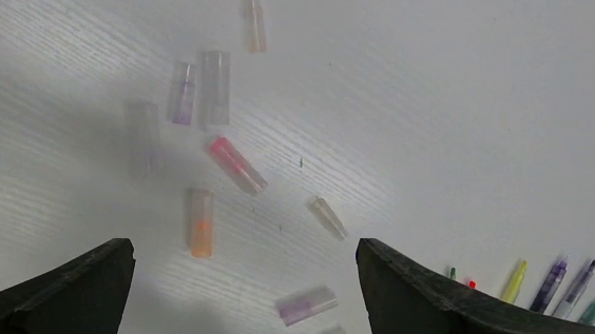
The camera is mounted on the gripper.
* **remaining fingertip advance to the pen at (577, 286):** 0.089 m
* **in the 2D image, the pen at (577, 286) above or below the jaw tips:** below
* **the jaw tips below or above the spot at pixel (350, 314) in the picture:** above
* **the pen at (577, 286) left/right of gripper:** right
